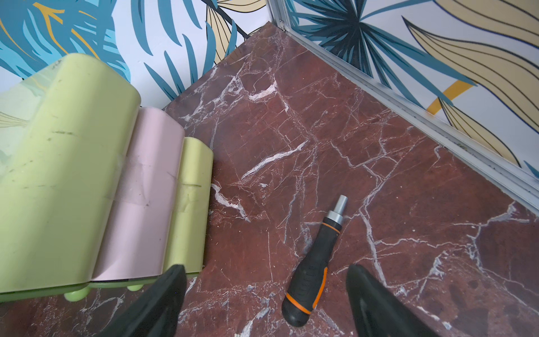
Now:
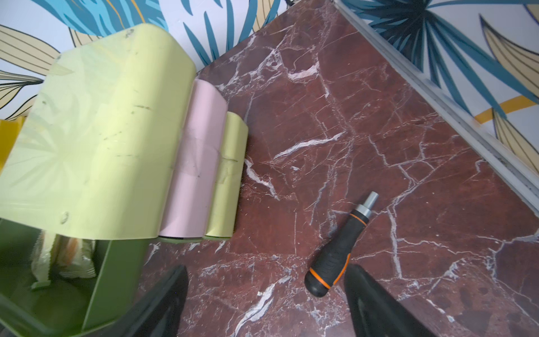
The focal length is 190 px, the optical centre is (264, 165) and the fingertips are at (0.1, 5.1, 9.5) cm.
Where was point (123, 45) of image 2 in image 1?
[48, 76]
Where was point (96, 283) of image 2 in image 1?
out of view
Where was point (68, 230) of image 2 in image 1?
out of view
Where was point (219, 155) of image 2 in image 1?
[177, 181]
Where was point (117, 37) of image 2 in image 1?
[45, 70]
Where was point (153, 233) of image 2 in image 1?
[80, 278]
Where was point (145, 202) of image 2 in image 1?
[69, 241]
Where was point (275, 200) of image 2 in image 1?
[246, 222]
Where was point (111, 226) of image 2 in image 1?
[8, 274]
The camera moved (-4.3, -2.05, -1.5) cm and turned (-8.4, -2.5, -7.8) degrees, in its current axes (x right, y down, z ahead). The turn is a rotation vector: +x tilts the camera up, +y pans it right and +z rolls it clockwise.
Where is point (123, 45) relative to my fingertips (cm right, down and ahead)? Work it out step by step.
Match in image 1: (48, 76)
Lens distortion: small
Corrected for the turn = (48, 76) rotated by (8.4, 2.5, 7.8) degrees = (63, 14)
Disparity in x = 63 - 123 = -60 px
Pixels from centre = 63 - 264 = -201 px
Depth = (focal length * move right - pixels from centre * move ahead) / disparity = (190 * (-4.3) - (-201) * (-1.5)) / (-60) = (-817 - 301.5) / (-60) = -1118.5 / (-60) = 18.6 cm
Right of the camera ≈ -13.9 cm
Down from the camera ≈ -11.0 cm
From the fingertips = (right, down, depth) - fingertips = (-13.9, -11.0, 18.6) - (0.1, 5.1, 9.5) = (-14.0, -16.1, 9.1) cm
Would the fingertips close on that exact spot? no
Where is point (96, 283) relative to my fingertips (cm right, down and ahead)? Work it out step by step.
Match in image 1: out of view, so can't triangulate
Depth ≈ 14.7 cm
Right of the camera ≈ -13.1 cm
Down from the camera ≈ 8.5 cm
From the fingertips = (right, down, depth) - fingertips = (-13.1, 8.5, 14.7) - (0.1, 5.1, 9.5) = (-13.2, 3.4, 5.2) cm
Would the fingertips close on that exact spot? no
